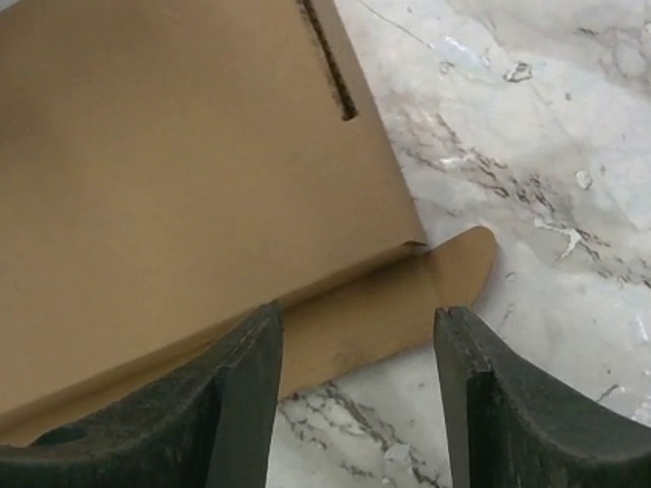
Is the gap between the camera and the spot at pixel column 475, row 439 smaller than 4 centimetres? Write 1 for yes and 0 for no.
0
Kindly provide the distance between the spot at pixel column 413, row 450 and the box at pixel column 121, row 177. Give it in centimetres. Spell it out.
thirteen centimetres
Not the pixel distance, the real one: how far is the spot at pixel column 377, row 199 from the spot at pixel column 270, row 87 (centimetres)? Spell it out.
five centimetres
